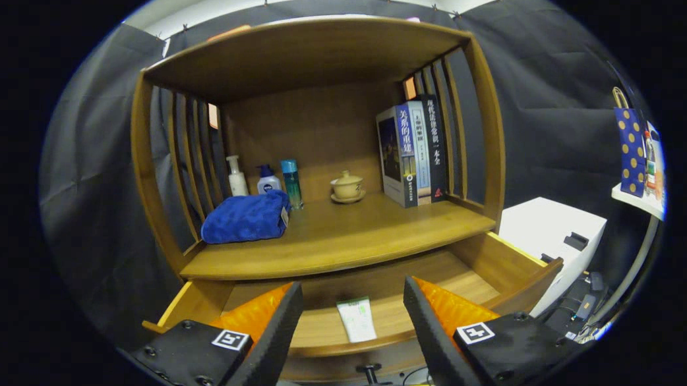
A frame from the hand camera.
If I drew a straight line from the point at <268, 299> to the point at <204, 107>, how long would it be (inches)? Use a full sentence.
The 3D distance between the point at <268, 299> and the point at <204, 107> comes to 23.3 in.

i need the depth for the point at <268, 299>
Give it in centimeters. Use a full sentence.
The camera sees the point at <268, 299> at a depth of 11.9 cm.

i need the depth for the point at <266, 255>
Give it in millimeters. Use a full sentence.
The z-distance from the camera to the point at <266, 255> is 324 mm.

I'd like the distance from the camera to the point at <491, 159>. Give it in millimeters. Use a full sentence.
The z-distance from the camera to the point at <491, 159> is 313 mm.

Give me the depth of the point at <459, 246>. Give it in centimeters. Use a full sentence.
From the lens, the point at <459, 246> is about 41.8 cm away.

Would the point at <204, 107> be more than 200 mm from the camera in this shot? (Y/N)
Y

